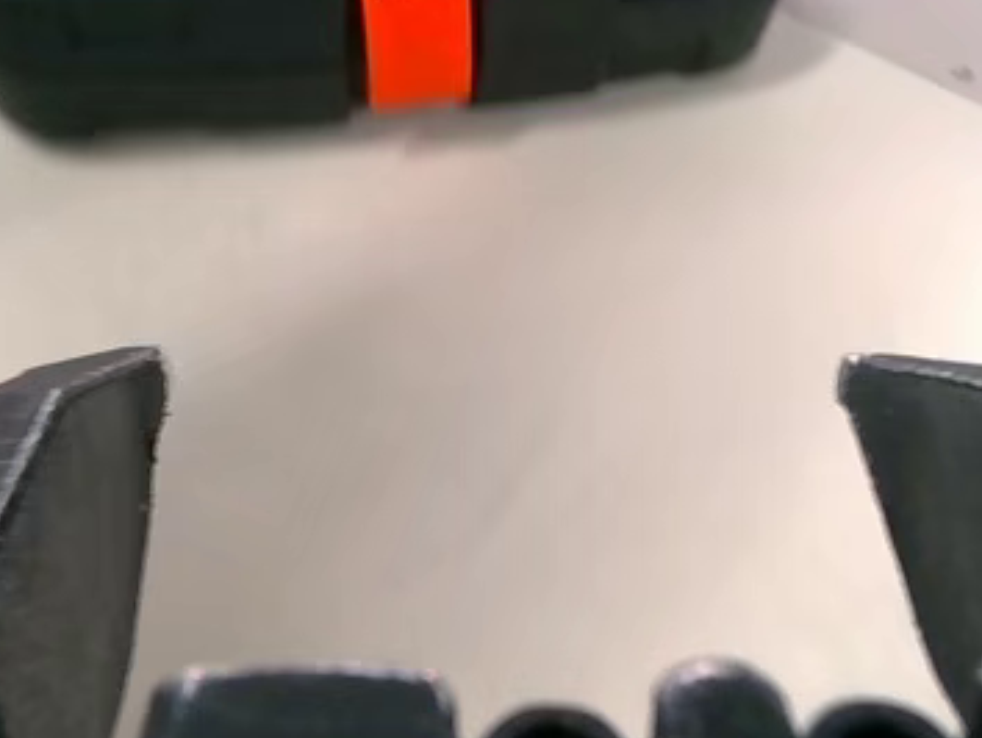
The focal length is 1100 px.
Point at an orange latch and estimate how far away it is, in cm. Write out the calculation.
Position in the image: (414, 9)
Endpoints: (365, 36), (473, 28)
Span in pixels = √((473 - 365)² + (36 - 28)²) = 108 px
Actual span ≈ 2.7 cm
Distance from the camera = focal length · actual span / span in pixels = 1100 · 2.7 / 108 = 27.5 cm
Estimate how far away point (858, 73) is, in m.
0.304
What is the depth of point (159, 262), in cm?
26.5
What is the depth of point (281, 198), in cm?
27.7
